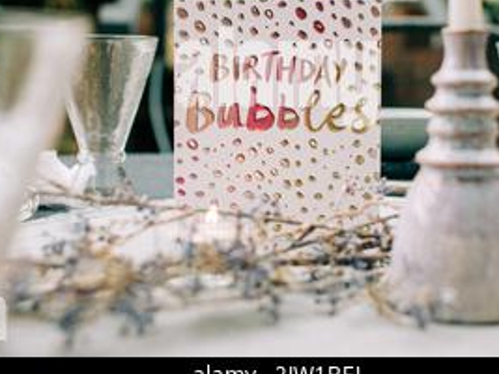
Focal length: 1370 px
The z-distance from the camera to the birthday card at <277, 103> is 1036 mm.
The physical length of the mercury glass goblet at <109, 105> comes to roughly 127 mm.
Of the mercury glass goblet at <109, 105> and the white wooden candlestick holder at <460, 202>, the shallower in depth is the white wooden candlestick holder.
The Euclidean distance from the mercury glass goblet at <109, 105> to the white wooden candlestick holder at <460, 202> measures 369 mm.
